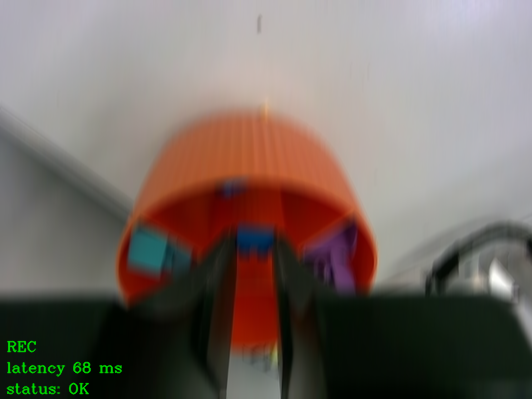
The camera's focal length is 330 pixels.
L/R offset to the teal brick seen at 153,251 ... left: 54 millimetres
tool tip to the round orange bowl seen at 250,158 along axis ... 32 millimetres
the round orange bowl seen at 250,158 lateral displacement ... left: 2 millimetres
